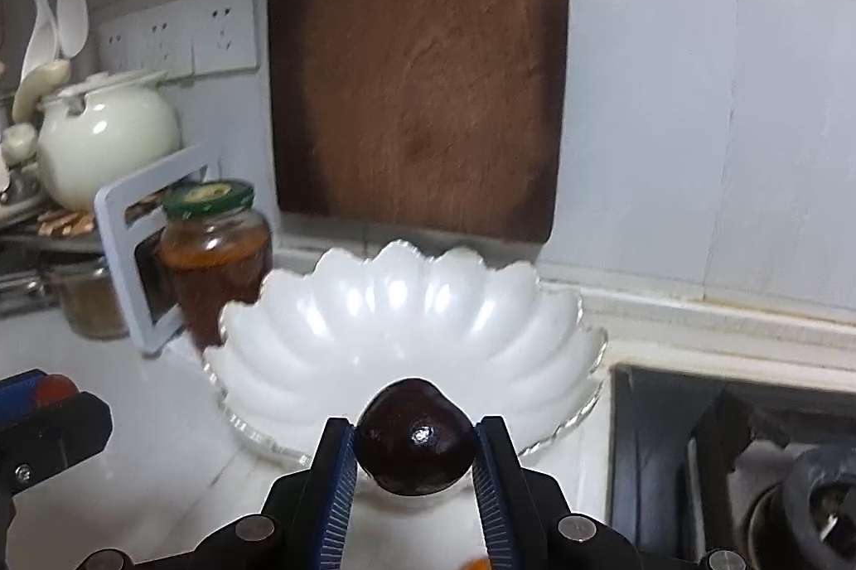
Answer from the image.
Give an estimate of the distance between the green-lidded jar at (x=215, y=249) and the white scalloped bowl at (x=505, y=346). (in centimetres) No need to be exact. Use a full sentence. Answer: A straight line from the green-lidded jar at (x=215, y=249) to the white scalloped bowl at (x=505, y=346) would be 26 centimeters long.
6 centimeters wide hole, the dark round fruit at (x=413, y=440) pass or not
Return a boolean. Answer: true
